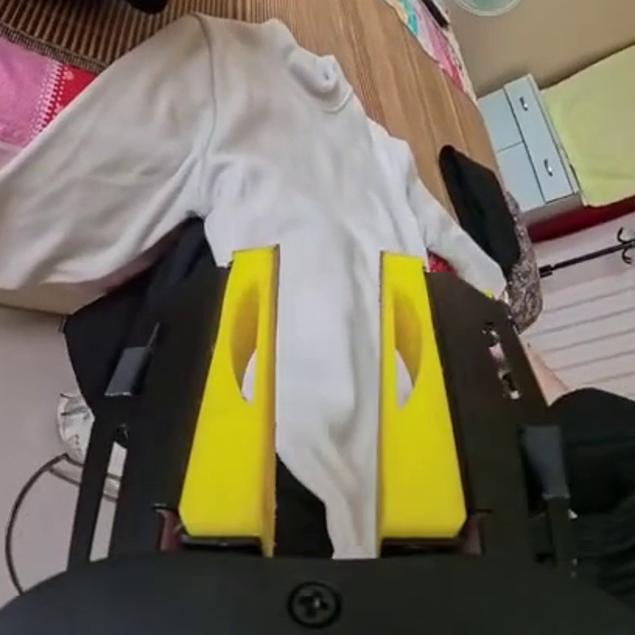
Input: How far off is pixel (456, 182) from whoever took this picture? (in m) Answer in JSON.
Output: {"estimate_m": 1.194}
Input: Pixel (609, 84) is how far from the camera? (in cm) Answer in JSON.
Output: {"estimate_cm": 247.8}
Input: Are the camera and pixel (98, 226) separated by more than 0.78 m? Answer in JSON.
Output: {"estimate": false}
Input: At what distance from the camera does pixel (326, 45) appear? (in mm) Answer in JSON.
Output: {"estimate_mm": 797}
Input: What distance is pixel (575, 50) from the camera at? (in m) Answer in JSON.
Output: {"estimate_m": 2.492}
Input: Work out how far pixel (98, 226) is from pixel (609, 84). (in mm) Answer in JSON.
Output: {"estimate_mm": 3509}
